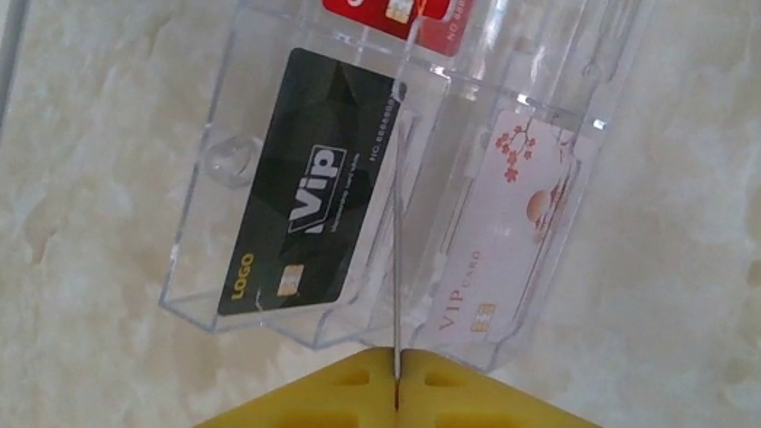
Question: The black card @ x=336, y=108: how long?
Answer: about 84mm

